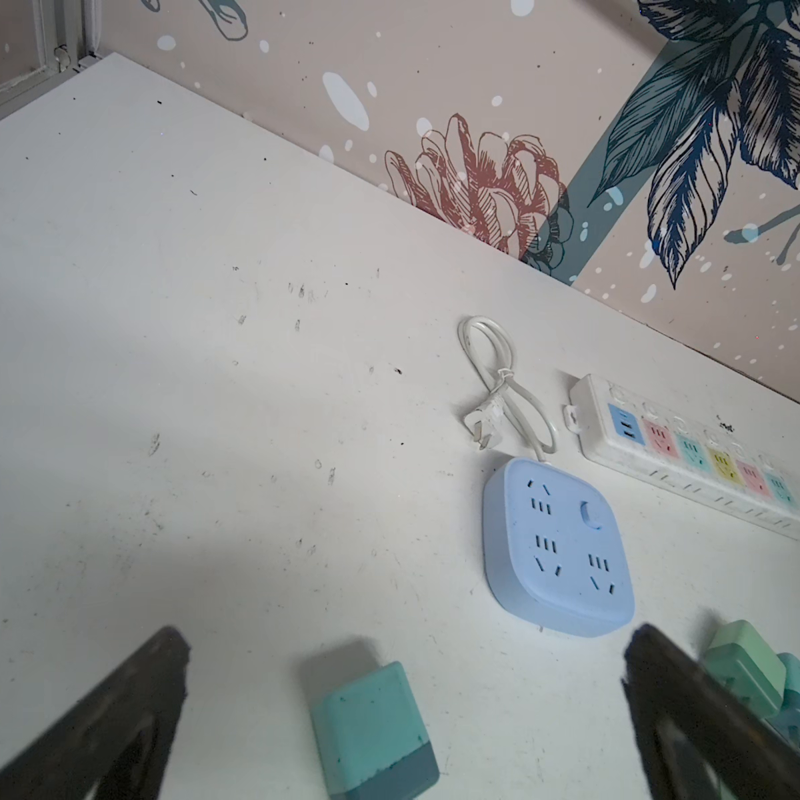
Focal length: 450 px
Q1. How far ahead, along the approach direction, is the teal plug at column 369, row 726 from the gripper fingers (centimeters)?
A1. 5

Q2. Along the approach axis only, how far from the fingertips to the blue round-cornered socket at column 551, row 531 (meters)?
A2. 0.16

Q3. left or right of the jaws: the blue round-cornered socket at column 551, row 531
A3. right

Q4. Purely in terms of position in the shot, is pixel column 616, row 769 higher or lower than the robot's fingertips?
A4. lower

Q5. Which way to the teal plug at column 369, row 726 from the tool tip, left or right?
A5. left

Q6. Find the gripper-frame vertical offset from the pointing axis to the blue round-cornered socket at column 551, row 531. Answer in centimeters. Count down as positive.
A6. 12

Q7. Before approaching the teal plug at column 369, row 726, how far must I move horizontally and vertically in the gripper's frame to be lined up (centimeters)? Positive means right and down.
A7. -1, 11

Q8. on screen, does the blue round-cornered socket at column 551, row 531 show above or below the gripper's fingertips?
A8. above

